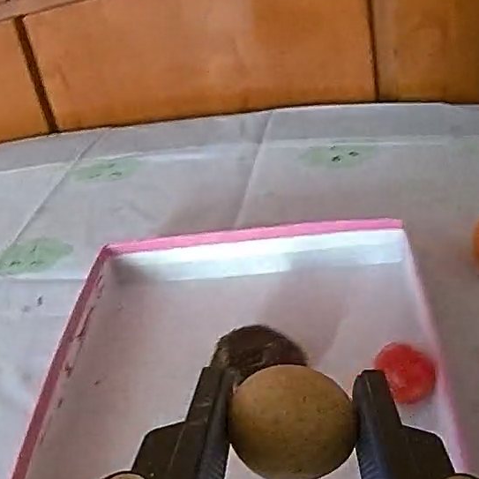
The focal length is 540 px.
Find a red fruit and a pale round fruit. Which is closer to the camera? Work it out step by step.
Red fruit: at (408, 372), depth ≈ 23.7 cm
Pale round fruit: at (291, 420), depth ≈ 9.6 cm
Comparison: 9.6 < 23.7
Answer: pale round fruit
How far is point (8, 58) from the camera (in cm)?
54.7
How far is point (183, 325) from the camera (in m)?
0.310
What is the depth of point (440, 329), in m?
0.290
